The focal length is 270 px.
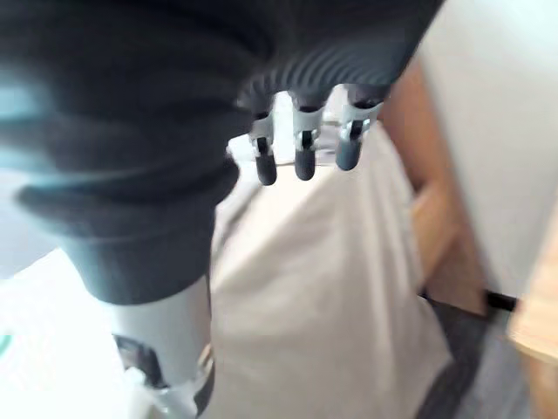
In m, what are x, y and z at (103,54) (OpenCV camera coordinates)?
(-0.022, -0.023, 0.038)

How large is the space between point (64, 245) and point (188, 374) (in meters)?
0.052

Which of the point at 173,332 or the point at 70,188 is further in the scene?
the point at 173,332

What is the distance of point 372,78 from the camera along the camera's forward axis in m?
0.084

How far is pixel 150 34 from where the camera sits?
1.53 inches

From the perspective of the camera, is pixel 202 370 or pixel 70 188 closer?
pixel 70 188

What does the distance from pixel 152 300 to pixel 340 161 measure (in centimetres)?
12.9

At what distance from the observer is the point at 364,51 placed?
70 millimetres

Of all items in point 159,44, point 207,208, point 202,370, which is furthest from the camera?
point 202,370

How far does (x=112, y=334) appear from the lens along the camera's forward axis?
75 millimetres

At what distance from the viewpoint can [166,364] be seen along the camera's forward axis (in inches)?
3.08

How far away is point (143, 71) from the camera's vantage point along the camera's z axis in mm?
41

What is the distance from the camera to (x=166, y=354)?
77mm

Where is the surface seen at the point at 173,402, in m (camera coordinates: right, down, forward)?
(-0.028, 0.055, 0.085)

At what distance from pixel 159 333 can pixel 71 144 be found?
5.1 cm

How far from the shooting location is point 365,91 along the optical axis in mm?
102

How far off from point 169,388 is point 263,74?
91mm

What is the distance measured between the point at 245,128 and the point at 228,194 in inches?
0.62

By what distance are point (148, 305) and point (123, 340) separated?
0.015 m

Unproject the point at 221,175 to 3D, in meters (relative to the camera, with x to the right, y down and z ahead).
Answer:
(-0.010, -0.010, 0.061)

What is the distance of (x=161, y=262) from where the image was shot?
0.064 metres

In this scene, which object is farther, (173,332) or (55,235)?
(173,332)

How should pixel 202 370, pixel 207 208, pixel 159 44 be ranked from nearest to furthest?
pixel 159 44 → pixel 207 208 → pixel 202 370
